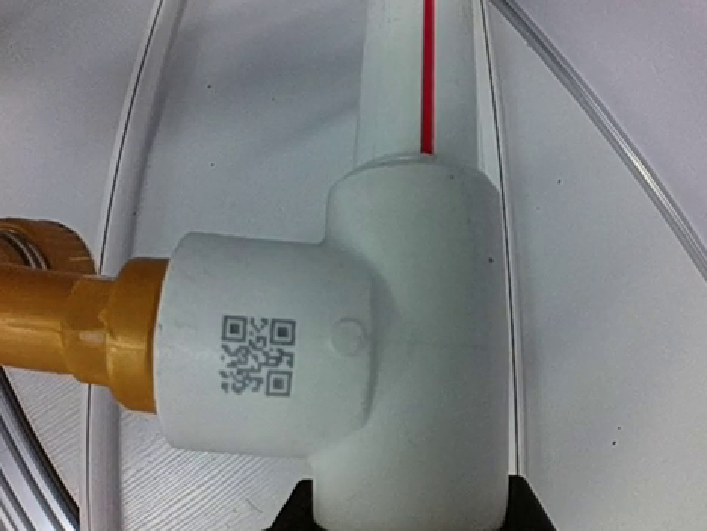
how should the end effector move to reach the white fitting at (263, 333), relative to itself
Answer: Left 0.023 m, up 0.045 m, back 0.005 m
